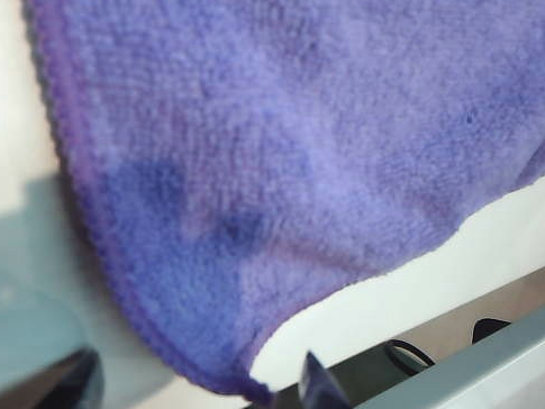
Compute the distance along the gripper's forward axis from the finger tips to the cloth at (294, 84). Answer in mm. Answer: 41 millimetres.
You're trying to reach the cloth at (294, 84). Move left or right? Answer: Right.
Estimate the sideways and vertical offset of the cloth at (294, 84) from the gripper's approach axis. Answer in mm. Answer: Right: 18 millimetres; up: 41 millimetres.
